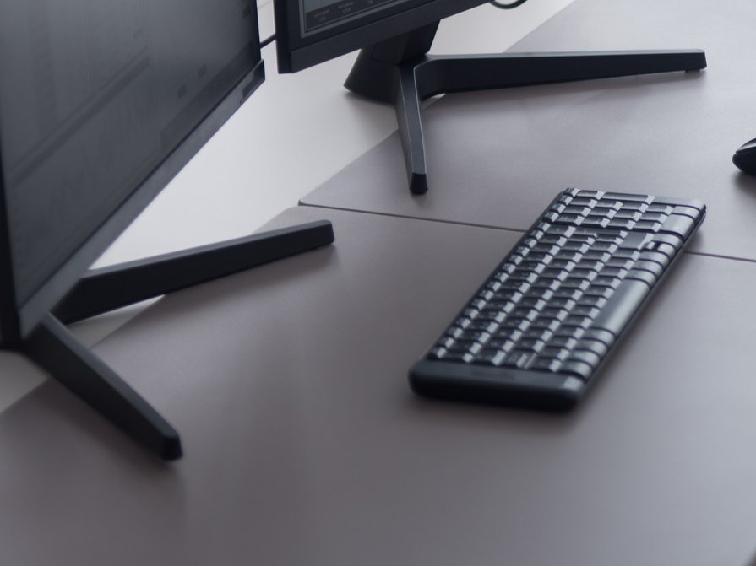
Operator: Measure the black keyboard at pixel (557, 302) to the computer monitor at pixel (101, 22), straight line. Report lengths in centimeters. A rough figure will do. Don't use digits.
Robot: thirty-seven centimetres
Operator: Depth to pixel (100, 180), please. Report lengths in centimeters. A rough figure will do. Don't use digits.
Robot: one hundred ninety-one centimetres
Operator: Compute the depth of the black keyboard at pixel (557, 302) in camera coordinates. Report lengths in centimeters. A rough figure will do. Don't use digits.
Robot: two hundred two centimetres
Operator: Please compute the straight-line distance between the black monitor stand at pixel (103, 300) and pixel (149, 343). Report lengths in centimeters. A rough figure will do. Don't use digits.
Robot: five centimetres
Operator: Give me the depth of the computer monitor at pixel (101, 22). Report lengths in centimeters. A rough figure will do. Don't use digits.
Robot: one hundred ninety centimetres
